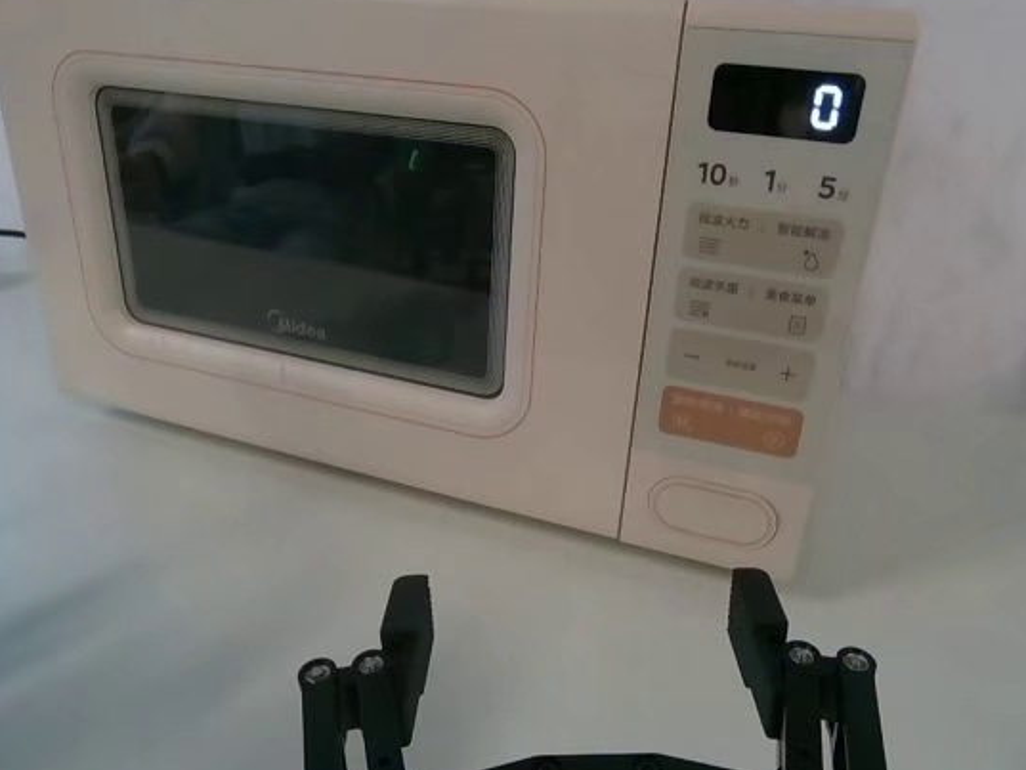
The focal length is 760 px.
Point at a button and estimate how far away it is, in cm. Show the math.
Position in the image: (734, 516)
Opposite edges: (653, 500), (776, 525)
Size in the image = sqrt((776 - 653)**2 + (525 - 500)**2) = 126 px
Actual size ~ 5.5 cm
Distance = focal length * actual size / size in the image = 760 * 5.5 / 126 = 33.2 cm
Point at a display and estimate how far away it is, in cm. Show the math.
Position in the image: (757, 100)
Opposite edges: (712, 95), (858, 109)
Size in the image = sqrt((858 - 712)**2 + (109 - 95)**2) = 147 px
Actual size ~ 5.1 cm
Distance = focal length * actual size / size in the image = 760 * 5.1 / 147 = 26.4 cm
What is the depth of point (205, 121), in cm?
34.7
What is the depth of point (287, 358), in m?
0.388
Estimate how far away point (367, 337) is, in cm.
37.1
